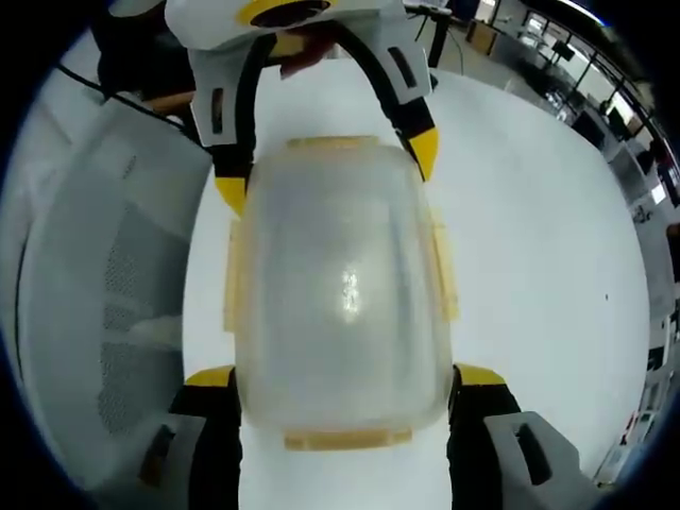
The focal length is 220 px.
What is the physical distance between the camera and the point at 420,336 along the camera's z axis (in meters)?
0.11

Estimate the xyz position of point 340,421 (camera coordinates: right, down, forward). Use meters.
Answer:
(-0.001, 0.078, 0.090)

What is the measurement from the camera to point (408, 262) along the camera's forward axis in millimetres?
119

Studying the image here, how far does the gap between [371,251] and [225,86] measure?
0.12 m

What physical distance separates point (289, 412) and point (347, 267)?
8.3cm

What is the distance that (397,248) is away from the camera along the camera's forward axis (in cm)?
12.1

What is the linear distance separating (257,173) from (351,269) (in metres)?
0.09

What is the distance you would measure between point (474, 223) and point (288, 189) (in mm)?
178

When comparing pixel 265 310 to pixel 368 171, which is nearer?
pixel 265 310

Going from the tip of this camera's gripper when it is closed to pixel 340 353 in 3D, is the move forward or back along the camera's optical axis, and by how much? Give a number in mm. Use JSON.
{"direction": "back", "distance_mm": 24}

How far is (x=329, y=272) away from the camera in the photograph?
11.9cm

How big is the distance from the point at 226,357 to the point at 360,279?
13.5cm

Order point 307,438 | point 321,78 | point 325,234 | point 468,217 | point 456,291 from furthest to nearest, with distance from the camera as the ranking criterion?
point 321,78, point 468,217, point 456,291, point 325,234, point 307,438

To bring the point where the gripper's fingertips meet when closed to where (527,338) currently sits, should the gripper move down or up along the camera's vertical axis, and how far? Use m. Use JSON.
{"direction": "down", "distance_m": 0.023}

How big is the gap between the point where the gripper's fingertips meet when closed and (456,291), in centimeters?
10.4

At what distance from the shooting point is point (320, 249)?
12.3cm

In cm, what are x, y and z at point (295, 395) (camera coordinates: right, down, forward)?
(-2.3, 6.6, 9.5)

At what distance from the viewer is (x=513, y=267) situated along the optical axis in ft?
0.60

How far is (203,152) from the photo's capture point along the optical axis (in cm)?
21.6

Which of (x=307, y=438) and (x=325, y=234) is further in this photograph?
(x=325, y=234)

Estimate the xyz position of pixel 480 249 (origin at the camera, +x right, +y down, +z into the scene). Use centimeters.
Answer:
(13.3, -1.2, 18.9)

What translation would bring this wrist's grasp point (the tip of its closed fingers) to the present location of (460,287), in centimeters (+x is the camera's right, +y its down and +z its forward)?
(9.2, -3.2, 5.0)

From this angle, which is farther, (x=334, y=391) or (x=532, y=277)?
(x=532, y=277)

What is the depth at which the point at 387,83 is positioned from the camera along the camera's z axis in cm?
9.1

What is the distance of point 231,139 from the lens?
0.345 feet

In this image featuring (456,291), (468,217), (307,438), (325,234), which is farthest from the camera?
(468,217)

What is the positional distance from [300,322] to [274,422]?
57 millimetres
